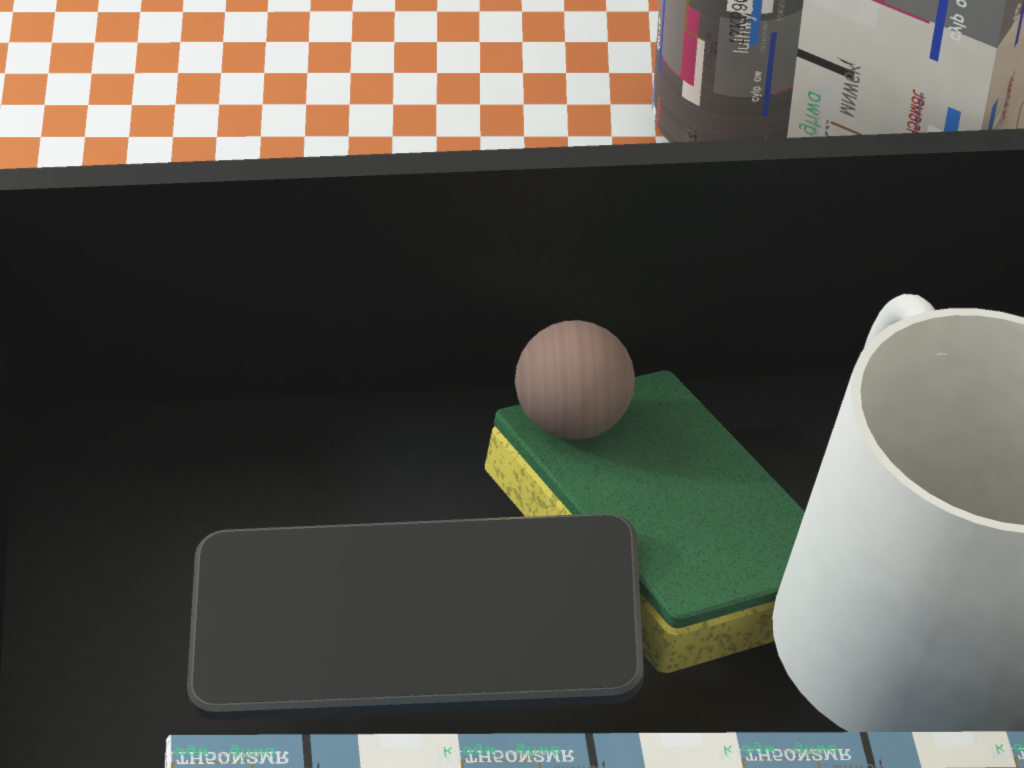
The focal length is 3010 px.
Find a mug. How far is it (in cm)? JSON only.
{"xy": [903, 560], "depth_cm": 87.6}
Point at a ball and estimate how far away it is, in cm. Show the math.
Pixel: (574, 380)
Edge pixels: (548, 327), (601, 432)
Size in pixels = sqrt((601 - 548)^2 + (432 - 327)^2) = 118 px
Physical size: about 3.9 cm
Depth = focal length * physical size / size in pixels = 3010 * 3.9 / 118 = 99.5 cm
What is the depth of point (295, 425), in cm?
107.5
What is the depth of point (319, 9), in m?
1.208
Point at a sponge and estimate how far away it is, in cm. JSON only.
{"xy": [675, 511], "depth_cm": 99.0}
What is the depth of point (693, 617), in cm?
95.1
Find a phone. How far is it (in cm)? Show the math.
Pixel: (415, 617)
Edge pixels: (191, 626), (639, 607)
Size in pixels = sqrt((639 - 191)^2 + (626 - 607)^2) = 448 px
Physical size: about 14.2 cm
Depth = focal length * physical size / size in pixels = 3010 * 14.2 / 448 = 95.4 cm
